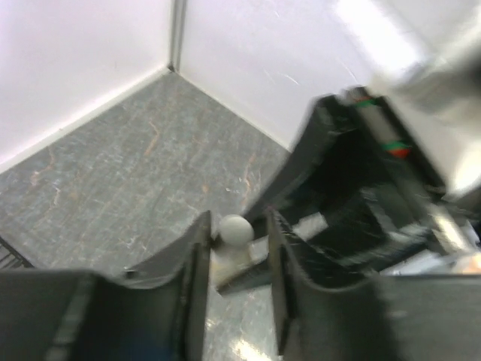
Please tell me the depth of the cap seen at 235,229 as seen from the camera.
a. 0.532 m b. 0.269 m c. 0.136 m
c.
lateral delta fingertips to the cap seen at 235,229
0.003 m left.
